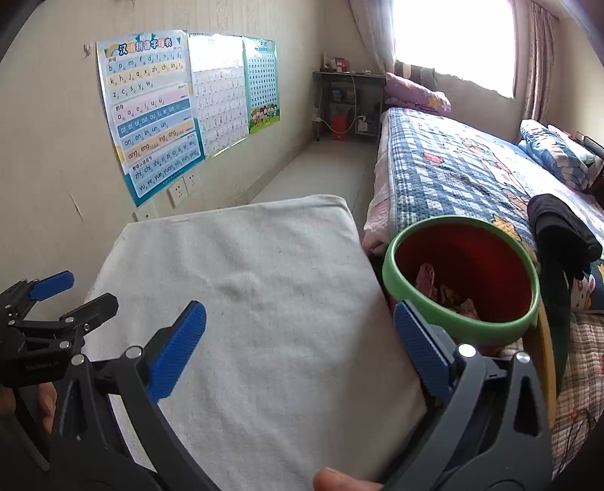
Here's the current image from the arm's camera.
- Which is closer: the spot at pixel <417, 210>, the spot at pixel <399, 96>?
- the spot at pixel <417, 210>
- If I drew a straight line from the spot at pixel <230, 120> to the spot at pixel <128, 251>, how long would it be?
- 33.6 inches
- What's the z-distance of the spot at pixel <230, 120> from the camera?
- 39.5 inches
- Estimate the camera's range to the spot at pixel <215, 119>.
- 35.6 inches
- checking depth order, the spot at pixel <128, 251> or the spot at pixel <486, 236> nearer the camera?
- the spot at pixel <486, 236>
